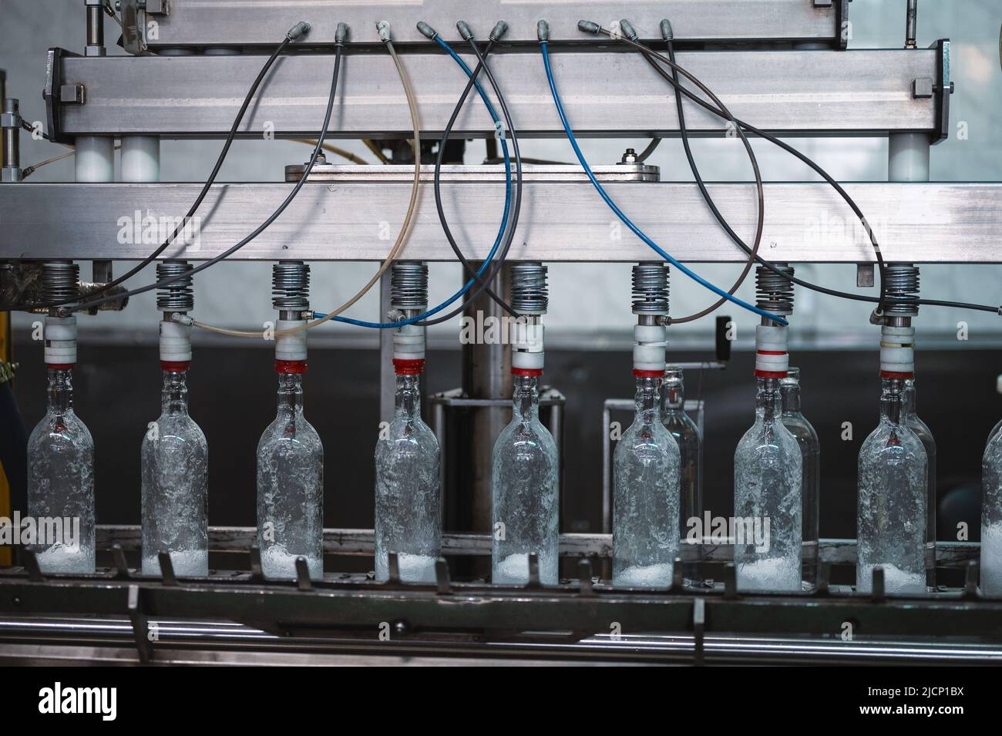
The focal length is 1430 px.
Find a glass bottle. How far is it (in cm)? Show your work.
Pixel: (808, 468)
Opposite edges: (794, 368), (815, 584)
Span in the image = √((815 - 794)² + (584 - 368)²) = 217 px
Real span ≈ 27.6 cm
Distance = focal length × real span / span in the image = 1430 × 27.6 / 217 = 181.9 cm
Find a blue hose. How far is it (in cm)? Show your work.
Pixel: (496, 240)
Opposite edges: (411, 323), (492, 104)
Span in the image = √((492 - 411)² + (323 - 104)²) = 233 px
Real span ≈ 26.6 cm
Distance = focal length × real span / span in the image = 1430 × 26.6 / 233 = 163.3 cm
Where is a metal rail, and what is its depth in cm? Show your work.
Pixel: (523, 80)
Opposite edges: (53, 94), (944, 101)
Span in the image = √((944 - 53)² + (101 - 94)²) = 891 px
Real span ≈ 105.3 cm
Distance = focal length × real span / span in the image = 1430 × 105.3 / 891 = 169.0 cm
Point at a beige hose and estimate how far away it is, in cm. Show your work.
Pixel: (396, 245)
Opposite edges: (290, 334), (416, 99)
Span in the image = √((416 - 290)² + (334 - 99)²) = 267 px
Real span ≈ 30.6 cm
Distance = focal length × real span / span in the image = 1430 × 30.6 / 267 = 163.9 cm
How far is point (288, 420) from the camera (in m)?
1.738
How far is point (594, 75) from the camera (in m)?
1.685
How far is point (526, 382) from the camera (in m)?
1.696
